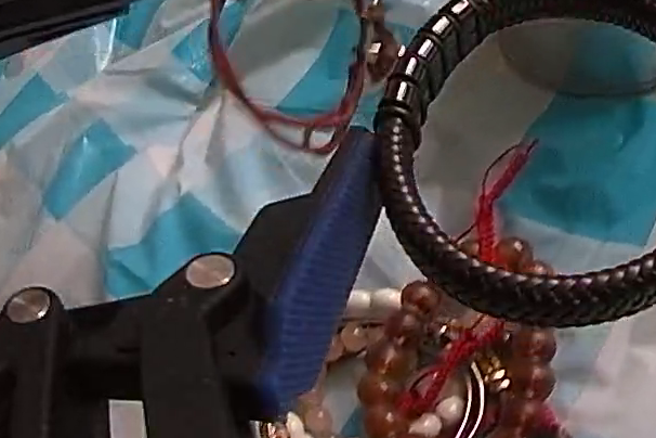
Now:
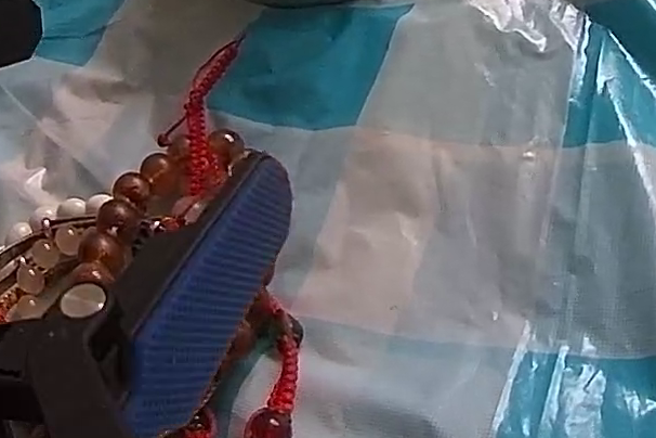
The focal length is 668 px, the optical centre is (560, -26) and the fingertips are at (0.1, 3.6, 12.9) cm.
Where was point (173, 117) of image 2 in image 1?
[464, 220]
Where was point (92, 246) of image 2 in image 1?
[380, 356]
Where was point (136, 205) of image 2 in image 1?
[424, 313]
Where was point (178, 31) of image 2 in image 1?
[466, 123]
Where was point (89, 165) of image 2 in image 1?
[376, 260]
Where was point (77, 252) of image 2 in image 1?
[362, 354]
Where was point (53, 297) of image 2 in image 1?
[330, 396]
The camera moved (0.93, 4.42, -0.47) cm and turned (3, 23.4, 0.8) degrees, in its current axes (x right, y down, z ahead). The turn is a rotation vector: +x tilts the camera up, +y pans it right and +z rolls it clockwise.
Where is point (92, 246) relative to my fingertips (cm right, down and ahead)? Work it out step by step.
Same point in image 1: (380, 356)
Lens distortion: significant, but it mostly cancels in the depth
Corrected for the turn = (380, 356) rotated by (-3, -23.4, -0.8) degrees = (22, 508)
Disparity in y = 508 − 246 = 262 px
Pixels from centre = 508 − (-26) = 534 px
Depth = (focal length × move down − pixels from centre × move ahead) / disparity = (668 × 4.42 − 534 × (-0.47)) / 262 = (2952.56 − (-250.98)) / 262 = 3203.54 / 262 = 12.2 cm
Right of the camera ≈ -11.3 cm
Down from the camera ≈ 6.6 cm
Offset = (right, down, depth) − fingertips = (-11.3, 6.6, 12.2) − (0.1, 3.6, 12.9) = (-11.4, 3.0, -0.7) cm
Would the fingertips close on that exact spot? no
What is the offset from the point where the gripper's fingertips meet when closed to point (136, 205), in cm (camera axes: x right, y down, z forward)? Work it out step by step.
Same point in image 1: (424, 313)
Lens distortion: significant, but it mostly cancels in the depth
Corrected for the turn = (424, 313) rotated by (-3, -23.4, -0.8) degrees = (90, 436)
Disparity in y = 436 − 205 = 231 px
Pixels from centre = 436 − (-26) = 462 px
Depth = (focal length × move down − pixels from centre × move ahead) / disparity = (668 × 4.42 − 462 × (-0.47)) / 231 = (2952.56 − (-217.14)) / 231 = 3169.7 / 231 = 13.7 cm
Right of the camera ≈ -10.7 cm
Down from the camera ≈ 5.8 cm
Offset = (right, down, depth) − fingertips = (-10.7, 5.8, 13.7) − (0.1, 3.6, 12.9) = (-10.8, 2.2, 0.8) cm
Would the fingertips close on that exact spot? no
